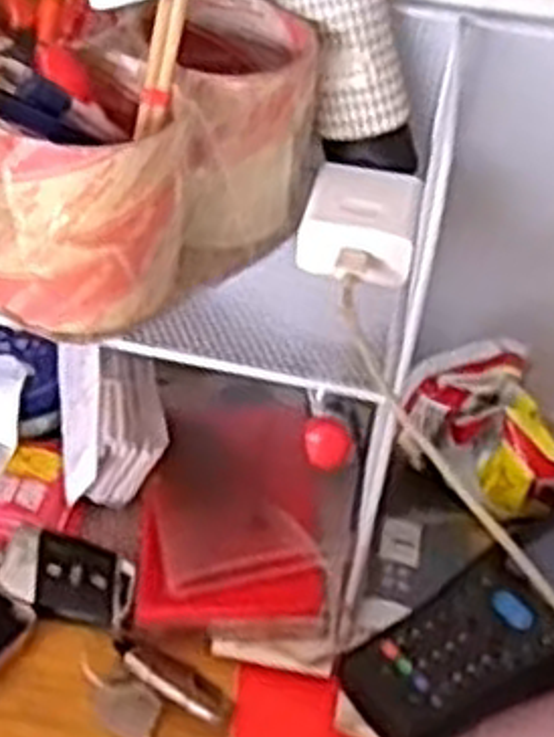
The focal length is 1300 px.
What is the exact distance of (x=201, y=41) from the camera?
0.590 meters

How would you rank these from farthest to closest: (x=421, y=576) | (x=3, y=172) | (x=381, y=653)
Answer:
(x=421, y=576) → (x=381, y=653) → (x=3, y=172)

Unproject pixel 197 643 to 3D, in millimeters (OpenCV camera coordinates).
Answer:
(-37, 120, 604)

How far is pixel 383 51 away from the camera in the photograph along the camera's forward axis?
0.575m

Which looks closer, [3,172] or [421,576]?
[3,172]

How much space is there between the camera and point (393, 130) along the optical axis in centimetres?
59.1

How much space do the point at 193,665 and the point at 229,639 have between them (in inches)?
0.77

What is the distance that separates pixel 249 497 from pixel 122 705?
109mm

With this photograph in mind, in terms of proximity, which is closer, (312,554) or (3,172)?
(3,172)

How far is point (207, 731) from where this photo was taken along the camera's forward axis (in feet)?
1.914

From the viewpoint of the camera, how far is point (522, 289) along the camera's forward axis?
0.682 meters

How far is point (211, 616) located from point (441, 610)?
0.100 meters

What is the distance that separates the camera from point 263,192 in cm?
56.1

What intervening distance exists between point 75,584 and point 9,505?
0.170 ft

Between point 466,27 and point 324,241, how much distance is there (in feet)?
0.383

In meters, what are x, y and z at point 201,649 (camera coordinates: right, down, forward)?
(-0.035, 0.123, 0.605)

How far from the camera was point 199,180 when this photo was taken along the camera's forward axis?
1.708ft

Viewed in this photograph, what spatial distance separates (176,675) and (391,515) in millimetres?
132

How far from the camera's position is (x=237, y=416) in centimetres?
66.7

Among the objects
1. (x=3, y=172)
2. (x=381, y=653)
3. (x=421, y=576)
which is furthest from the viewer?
(x=421, y=576)

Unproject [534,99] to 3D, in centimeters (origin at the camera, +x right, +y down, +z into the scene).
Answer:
(12.6, -13.1, 63.8)

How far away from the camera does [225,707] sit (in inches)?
23.37
